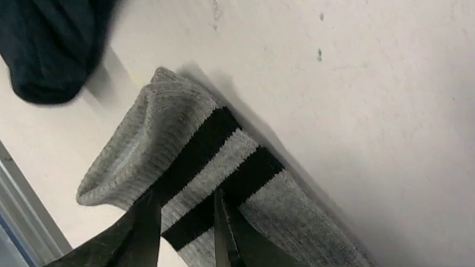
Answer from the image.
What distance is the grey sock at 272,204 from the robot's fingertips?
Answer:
~3.5cm
